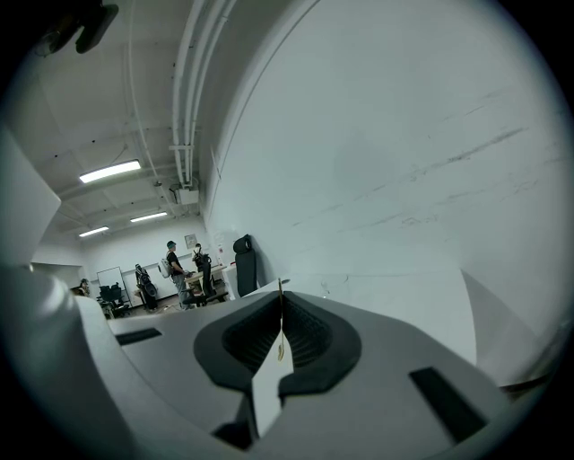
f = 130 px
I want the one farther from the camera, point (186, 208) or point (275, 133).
Point (186, 208)
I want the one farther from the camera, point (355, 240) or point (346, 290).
Point (355, 240)
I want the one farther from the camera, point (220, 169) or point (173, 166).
Point (173, 166)
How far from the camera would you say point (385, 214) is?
About 40.3 cm
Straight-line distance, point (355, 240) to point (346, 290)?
About 23.4 cm
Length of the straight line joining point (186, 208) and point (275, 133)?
About 521.4 cm
